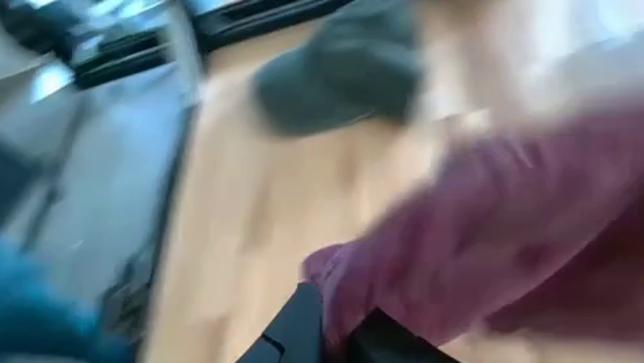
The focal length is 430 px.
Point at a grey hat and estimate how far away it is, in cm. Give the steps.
Position in the image: (343, 79)
Edge pixels: (329, 18), (343, 124)
Span in pixels = sqrt((343 - 329)^2 + (124 - 18)^2) = 107 px
Actual span ≈ 12.2 cm
Depth = focal length * actual span / span in pixels = 430 * 12.2 / 107 = 49.0 cm
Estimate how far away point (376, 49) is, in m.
0.43
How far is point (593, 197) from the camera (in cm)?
11.6
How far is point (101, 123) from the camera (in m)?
2.17
